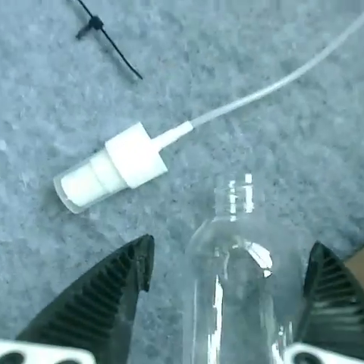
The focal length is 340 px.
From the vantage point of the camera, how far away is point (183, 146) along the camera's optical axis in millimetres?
149

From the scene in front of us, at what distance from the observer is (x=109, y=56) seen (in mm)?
156

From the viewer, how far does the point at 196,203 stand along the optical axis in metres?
0.145

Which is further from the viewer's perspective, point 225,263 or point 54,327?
point 225,263

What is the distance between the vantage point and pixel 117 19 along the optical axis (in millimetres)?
159

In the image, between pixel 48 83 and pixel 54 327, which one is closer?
pixel 54 327

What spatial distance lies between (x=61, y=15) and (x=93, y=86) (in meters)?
0.038

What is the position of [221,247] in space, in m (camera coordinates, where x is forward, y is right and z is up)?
(0.142, 0.016, -0.027)

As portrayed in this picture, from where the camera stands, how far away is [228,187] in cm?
14.6

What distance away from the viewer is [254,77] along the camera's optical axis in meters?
0.153

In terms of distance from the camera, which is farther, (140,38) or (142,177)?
(140,38)

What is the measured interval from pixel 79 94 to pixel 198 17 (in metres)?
0.065

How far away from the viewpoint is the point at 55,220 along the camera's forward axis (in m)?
0.144

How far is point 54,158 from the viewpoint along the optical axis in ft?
0.487

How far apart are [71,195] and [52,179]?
0.021 m

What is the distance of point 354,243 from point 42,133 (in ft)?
0.462

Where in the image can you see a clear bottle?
[236,258]

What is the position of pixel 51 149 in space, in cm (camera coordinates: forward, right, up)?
(14.9, -5.7, 1.4)
